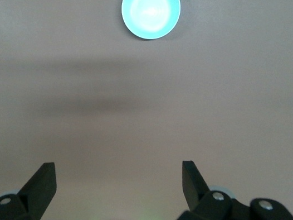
Measured from the fingertips, the blue bowl at (150,8) is 0.396 meters away.
